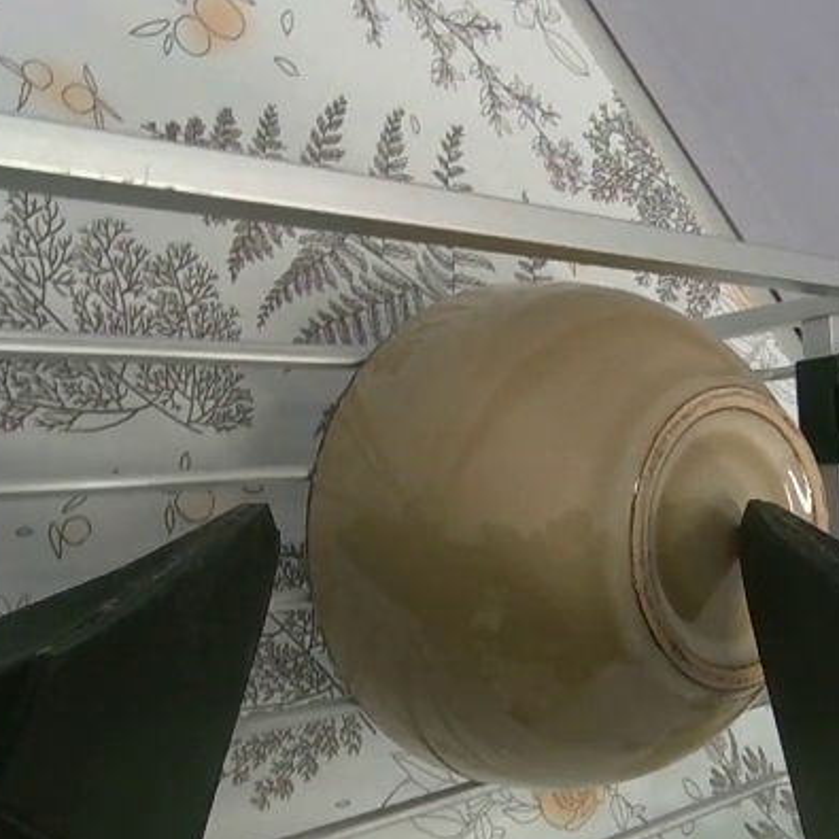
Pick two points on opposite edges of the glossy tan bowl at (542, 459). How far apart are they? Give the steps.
Actual size ≈ 9.5 cm
Opposite edges: (459, 769), (646, 300)
Apparent size = √((646 - 459)² + (769 - 300)²) = 505 px
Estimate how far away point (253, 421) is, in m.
0.20
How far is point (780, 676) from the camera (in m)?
0.13
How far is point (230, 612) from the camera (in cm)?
12.6
